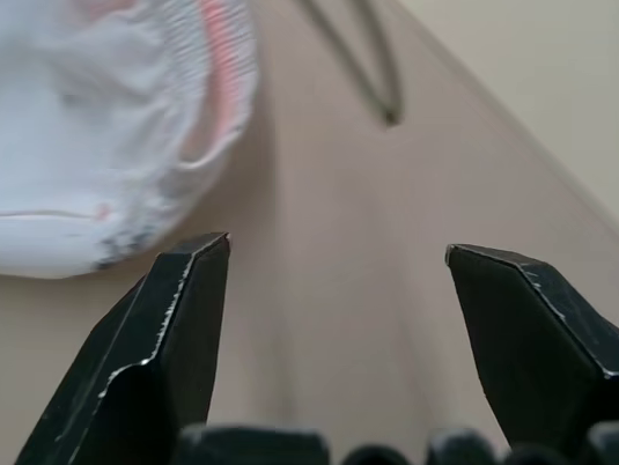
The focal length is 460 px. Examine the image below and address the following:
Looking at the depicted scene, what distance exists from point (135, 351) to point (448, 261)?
0.237 ft

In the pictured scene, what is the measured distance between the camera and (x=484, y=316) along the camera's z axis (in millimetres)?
86

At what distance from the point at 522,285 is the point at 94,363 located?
0.209ft

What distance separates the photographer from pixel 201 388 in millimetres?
74

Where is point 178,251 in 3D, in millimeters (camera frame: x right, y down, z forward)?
(-23, 3, 79)

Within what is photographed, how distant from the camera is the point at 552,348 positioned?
6.5 cm

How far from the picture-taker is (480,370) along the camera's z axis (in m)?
0.089

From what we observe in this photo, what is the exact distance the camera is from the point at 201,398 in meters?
0.073

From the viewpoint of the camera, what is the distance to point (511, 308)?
76mm

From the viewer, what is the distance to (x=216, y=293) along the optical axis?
8.6cm

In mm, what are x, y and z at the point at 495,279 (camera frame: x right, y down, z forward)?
(33, 8, 81)

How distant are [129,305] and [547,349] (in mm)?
61

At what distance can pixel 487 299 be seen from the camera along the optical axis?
85 millimetres

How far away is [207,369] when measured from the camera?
7.7 centimetres

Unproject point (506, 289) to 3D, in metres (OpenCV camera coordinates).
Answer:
(0.033, 0.010, 0.077)
